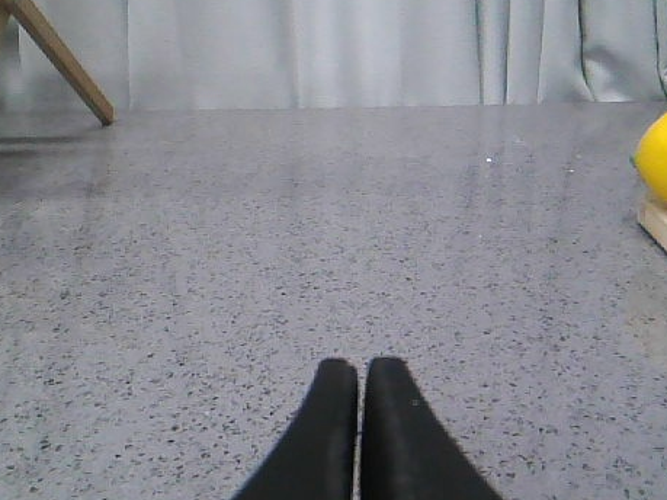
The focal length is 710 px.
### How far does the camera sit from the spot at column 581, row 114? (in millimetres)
689 mm

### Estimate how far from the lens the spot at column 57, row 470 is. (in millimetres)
260 mm

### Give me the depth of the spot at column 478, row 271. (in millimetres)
384 mm

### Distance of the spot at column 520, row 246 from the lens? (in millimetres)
411 mm

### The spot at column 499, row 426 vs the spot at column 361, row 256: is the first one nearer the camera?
yes

